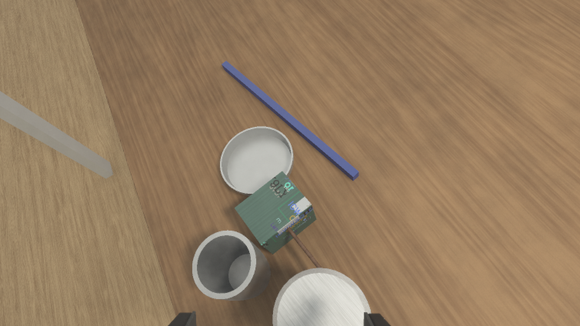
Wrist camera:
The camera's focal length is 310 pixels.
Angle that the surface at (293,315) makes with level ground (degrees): 0°
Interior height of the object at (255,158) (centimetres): 1.5 centimeters
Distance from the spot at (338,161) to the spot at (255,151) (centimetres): 10.9 centimeters
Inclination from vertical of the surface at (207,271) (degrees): 1°
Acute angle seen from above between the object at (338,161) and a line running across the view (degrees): 48°
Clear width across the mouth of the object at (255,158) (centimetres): 8.9 centimeters
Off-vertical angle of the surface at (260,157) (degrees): 90°
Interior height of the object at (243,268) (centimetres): 7.2 centimeters
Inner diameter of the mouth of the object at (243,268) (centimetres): 5.2 centimeters
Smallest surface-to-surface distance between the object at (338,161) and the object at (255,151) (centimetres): 1.9 centimeters
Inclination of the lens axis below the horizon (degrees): 61°
